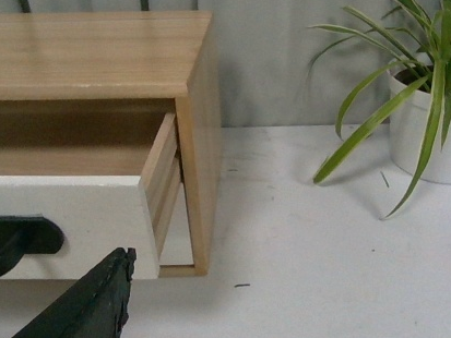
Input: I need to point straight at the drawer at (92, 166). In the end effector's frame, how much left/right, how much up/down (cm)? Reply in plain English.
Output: Shift 15.2 cm left and 12.9 cm down.
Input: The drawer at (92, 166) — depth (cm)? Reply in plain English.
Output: Roughly 37.9 cm from the viewpoint.
